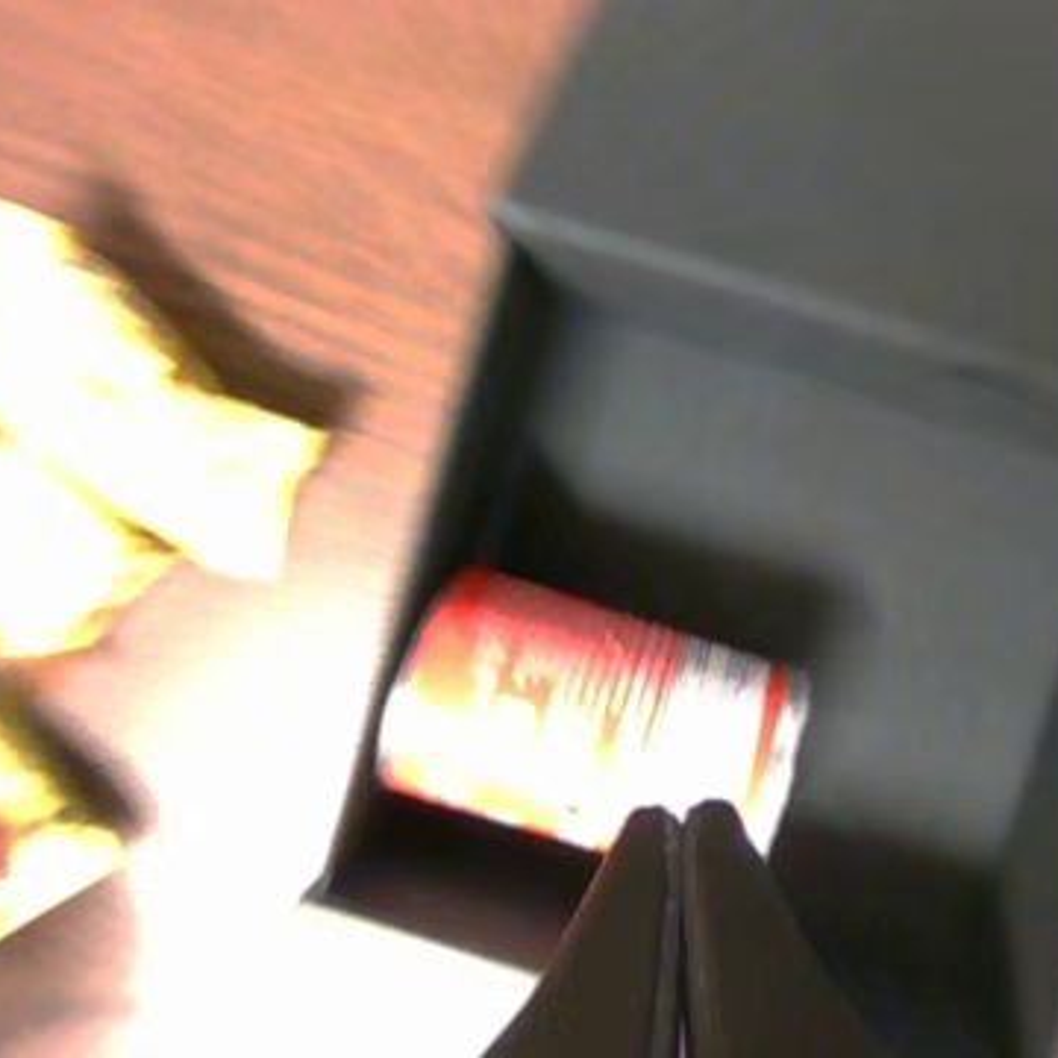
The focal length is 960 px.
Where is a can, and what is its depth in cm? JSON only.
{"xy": [574, 715], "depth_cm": 24.9}
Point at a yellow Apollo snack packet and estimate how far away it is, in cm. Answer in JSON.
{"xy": [92, 386], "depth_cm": 28.3}
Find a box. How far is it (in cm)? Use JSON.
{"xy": [874, 409], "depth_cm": 30.8}
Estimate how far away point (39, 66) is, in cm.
31.6
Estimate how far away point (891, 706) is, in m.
0.31
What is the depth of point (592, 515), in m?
0.31
